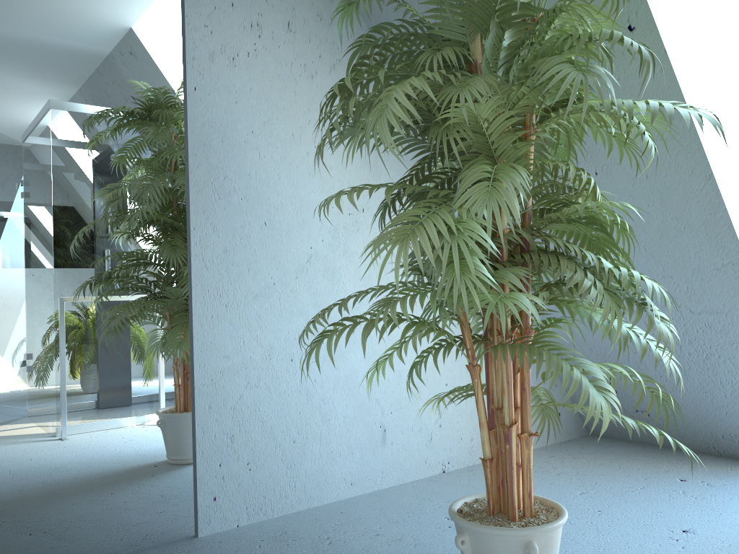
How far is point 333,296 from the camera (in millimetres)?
2542

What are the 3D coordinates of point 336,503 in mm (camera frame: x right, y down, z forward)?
(-127, 876, 2469)

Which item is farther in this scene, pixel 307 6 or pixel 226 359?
pixel 307 6

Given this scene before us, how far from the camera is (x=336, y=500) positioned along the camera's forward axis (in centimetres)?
250

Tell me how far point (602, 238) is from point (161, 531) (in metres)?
1.65

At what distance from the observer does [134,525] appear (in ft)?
6.74

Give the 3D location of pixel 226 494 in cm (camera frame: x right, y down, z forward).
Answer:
(-50, 76, 223)

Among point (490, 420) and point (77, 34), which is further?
point (77, 34)

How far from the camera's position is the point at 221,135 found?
7.49 ft

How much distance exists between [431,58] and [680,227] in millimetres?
1316

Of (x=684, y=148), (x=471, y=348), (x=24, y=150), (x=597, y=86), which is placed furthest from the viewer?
(x=684, y=148)

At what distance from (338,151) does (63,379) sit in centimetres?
132

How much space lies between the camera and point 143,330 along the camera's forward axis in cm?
210

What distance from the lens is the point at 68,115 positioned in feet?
6.54

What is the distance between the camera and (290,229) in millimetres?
2436

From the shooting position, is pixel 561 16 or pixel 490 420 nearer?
pixel 561 16

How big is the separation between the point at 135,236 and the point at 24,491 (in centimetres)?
83

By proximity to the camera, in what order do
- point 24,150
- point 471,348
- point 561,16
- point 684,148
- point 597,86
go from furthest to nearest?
point 684,148 > point 24,150 > point 471,348 > point 561,16 > point 597,86

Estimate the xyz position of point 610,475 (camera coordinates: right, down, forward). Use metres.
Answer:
(1.02, 0.84, 2.72)

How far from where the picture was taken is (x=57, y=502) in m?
1.92

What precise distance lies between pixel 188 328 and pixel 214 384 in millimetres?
214

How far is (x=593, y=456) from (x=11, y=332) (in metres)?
2.50

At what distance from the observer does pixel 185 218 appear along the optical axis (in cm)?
221
